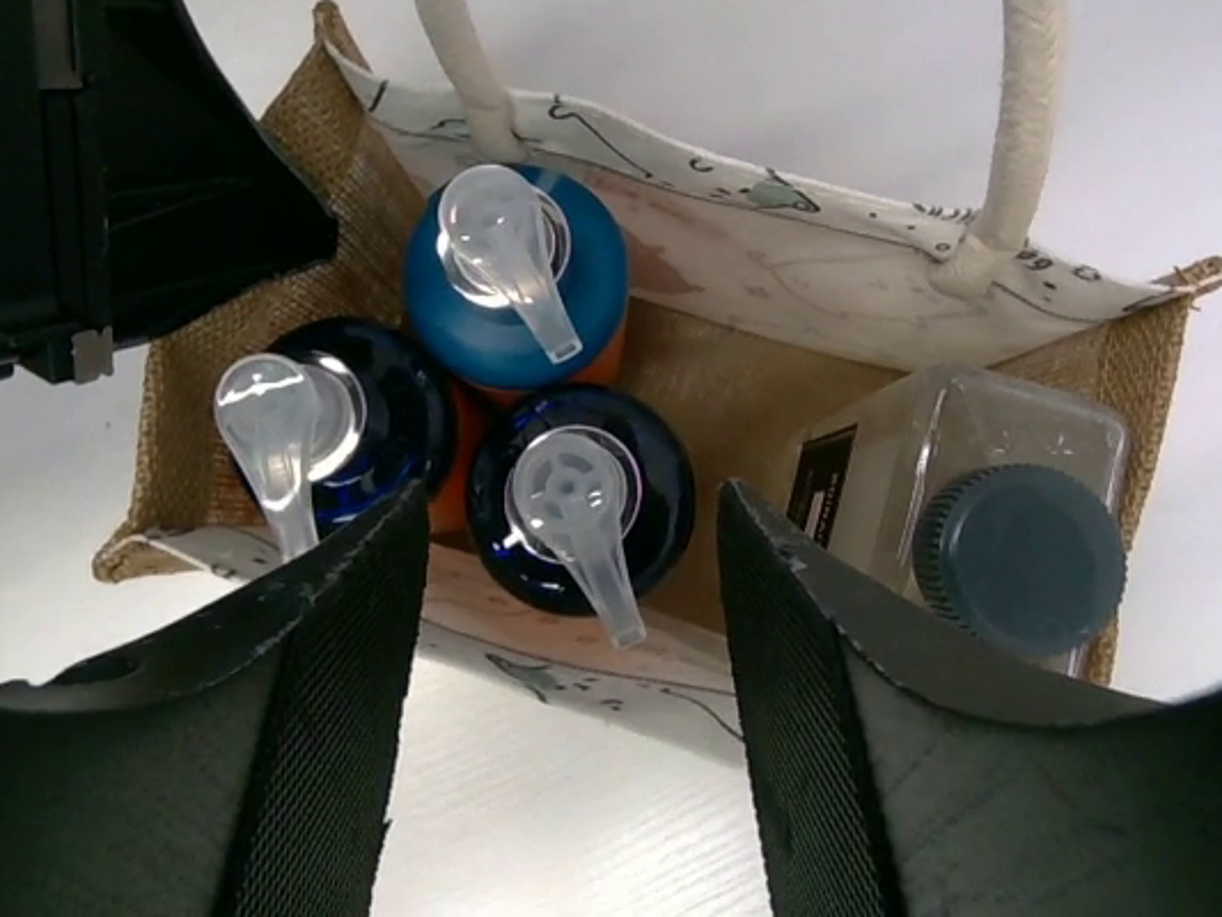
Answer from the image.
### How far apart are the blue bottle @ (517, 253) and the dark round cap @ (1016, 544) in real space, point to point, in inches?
about 4.2 in

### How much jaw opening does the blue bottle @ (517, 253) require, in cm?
about 5.3 cm

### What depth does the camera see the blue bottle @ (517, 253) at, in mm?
about 170 mm

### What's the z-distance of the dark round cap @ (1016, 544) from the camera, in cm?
about 16.2 cm

